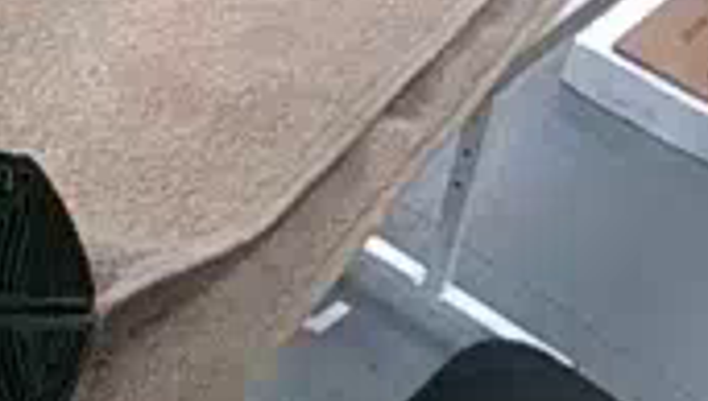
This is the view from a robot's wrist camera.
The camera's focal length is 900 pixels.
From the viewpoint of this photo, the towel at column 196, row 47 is 34.2 centimetres away.
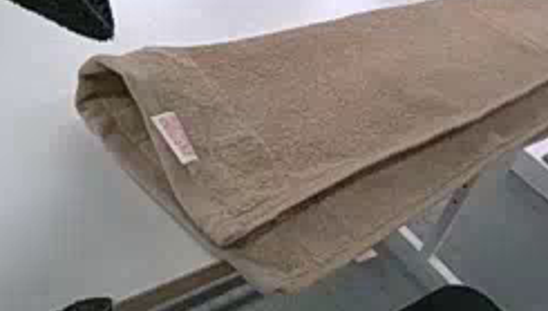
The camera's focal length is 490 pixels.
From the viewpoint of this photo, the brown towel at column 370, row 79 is 35.6 centimetres away.
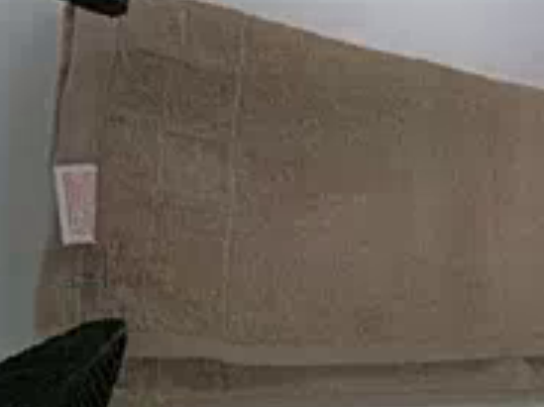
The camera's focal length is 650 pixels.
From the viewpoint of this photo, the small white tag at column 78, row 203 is 25.6 centimetres away.
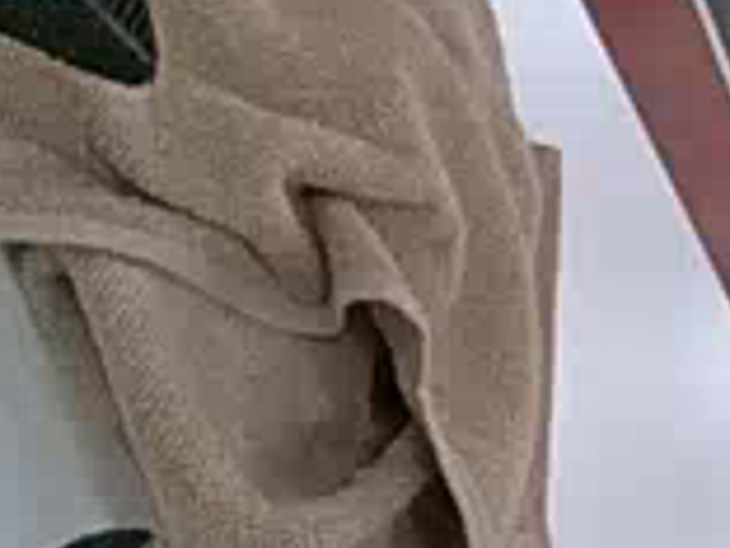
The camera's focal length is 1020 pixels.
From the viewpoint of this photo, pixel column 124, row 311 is 25.6 centimetres away.
